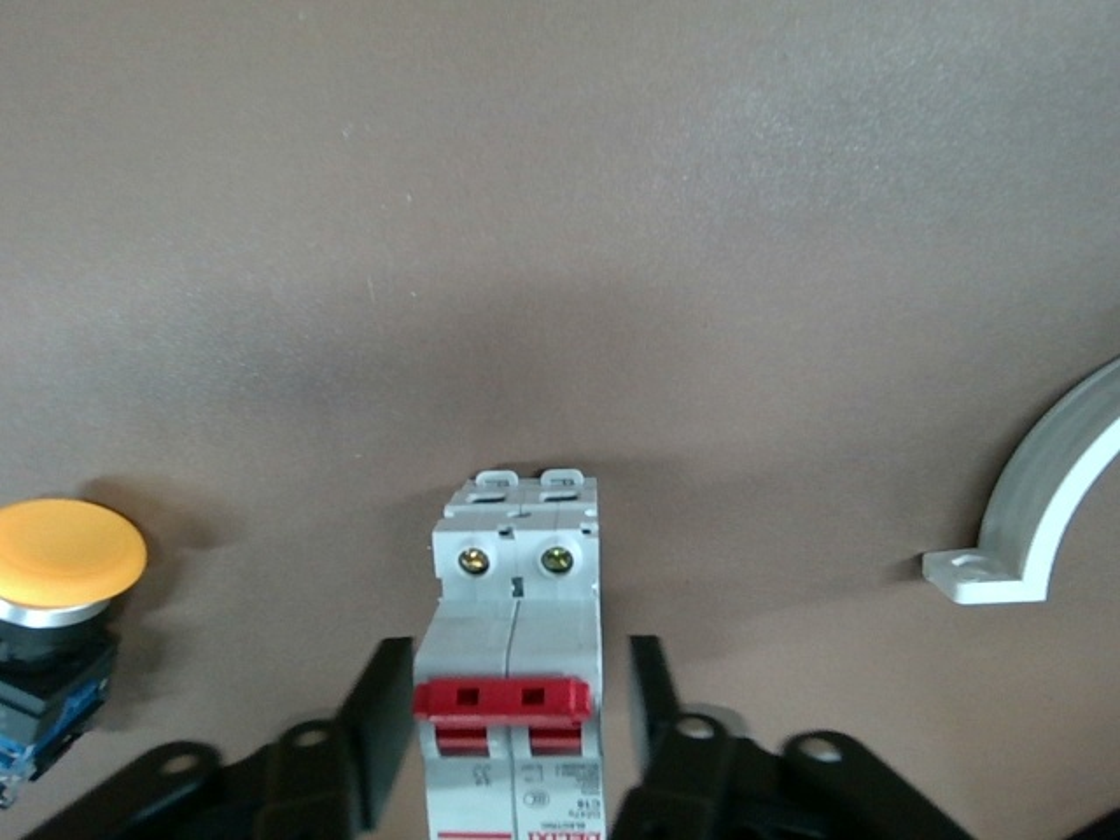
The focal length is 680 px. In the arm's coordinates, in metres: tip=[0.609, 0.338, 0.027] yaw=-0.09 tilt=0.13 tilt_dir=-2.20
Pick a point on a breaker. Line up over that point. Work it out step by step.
Breaker: pixel (517, 646)
Going straight down, the gripper lands at: (519, 669)
Gap right in the image ~ 0.004 m
Gap up in the image ~ 0.023 m
Image right, in the arm's axes = (cos(yaw), sin(yaw)) = (cos(-0.09), sin(-0.09)) = (0.996, -0.090)
Image up, in the arm's axes = (-sin(yaw), cos(yaw)) = (0.090, 0.996)
Move = gap right * image right + gap up * image up = 0.004 * (0.996, -0.090) + 0.023 * (0.090, 0.996) = (0.006, 0.023) m
Target = tip + move = (0.609, 0.338) + (0.006, 0.023) = (0.615, 0.361) m
Distance to move = sqrt(0.006**2 + 0.023**2) = 0.024 m
Lined up already (within 0.02 m)? 0.024 >= 0.02, so no
